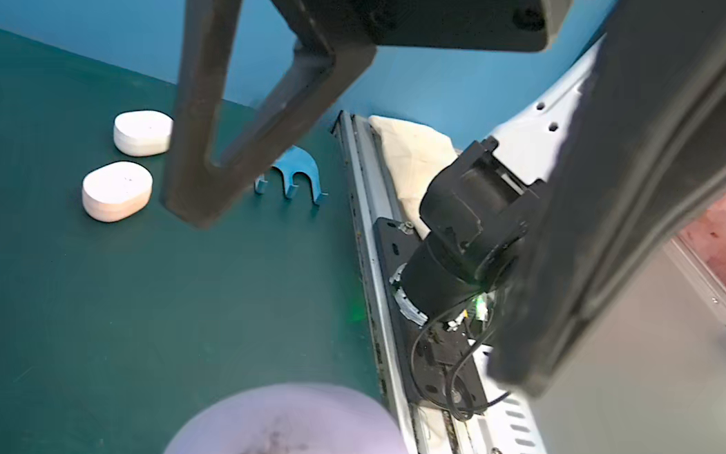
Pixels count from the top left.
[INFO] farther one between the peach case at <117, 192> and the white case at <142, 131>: white case
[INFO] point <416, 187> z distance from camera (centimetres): 58.7
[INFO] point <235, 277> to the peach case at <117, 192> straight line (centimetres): 11.7
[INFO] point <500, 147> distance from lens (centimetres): 38.6
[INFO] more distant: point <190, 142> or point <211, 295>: point <211, 295>
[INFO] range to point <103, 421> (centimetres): 25.4
